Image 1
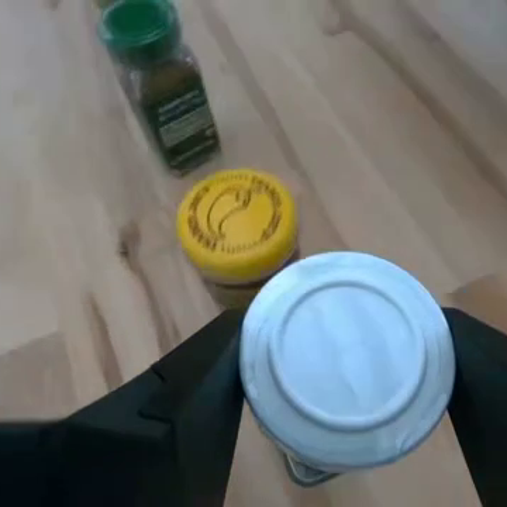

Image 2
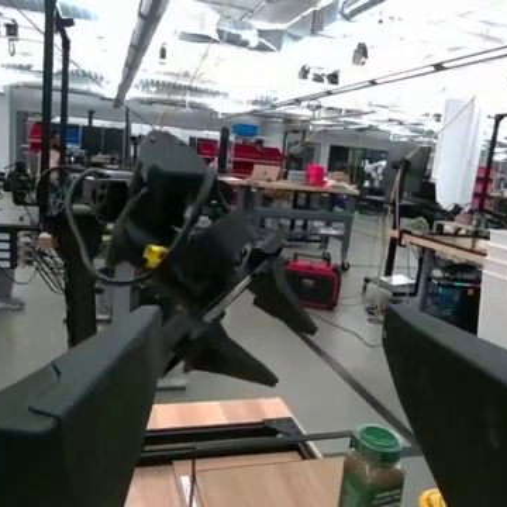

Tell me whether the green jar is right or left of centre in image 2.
right
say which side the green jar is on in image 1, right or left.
left
